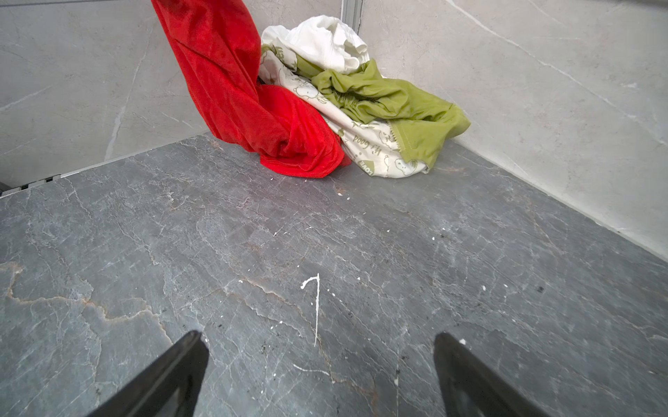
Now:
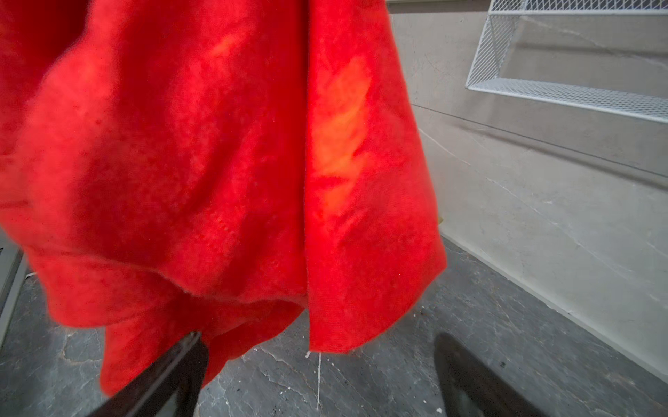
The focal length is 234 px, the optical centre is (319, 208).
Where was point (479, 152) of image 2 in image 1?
[536, 22]
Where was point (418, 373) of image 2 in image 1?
[437, 301]
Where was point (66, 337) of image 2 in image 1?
[14, 274]
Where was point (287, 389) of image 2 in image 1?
[279, 323]
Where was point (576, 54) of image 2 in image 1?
out of view
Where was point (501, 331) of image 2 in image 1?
[539, 253]
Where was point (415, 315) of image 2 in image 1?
[434, 238]
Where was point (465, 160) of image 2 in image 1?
[512, 40]
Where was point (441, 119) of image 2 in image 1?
out of view
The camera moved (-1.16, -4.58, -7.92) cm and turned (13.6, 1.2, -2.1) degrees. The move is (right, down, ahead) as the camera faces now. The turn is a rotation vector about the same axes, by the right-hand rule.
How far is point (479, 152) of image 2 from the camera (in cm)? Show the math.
In image 1: (536, 22)
Lens distortion: small, but non-square pixels can throw off triangulation
Depth ≈ 46.2 cm
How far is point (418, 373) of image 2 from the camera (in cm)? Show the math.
In image 1: (437, 301)
Lens distortion: small, but non-square pixels can throw off triangulation
Depth ≈ 30.2 cm
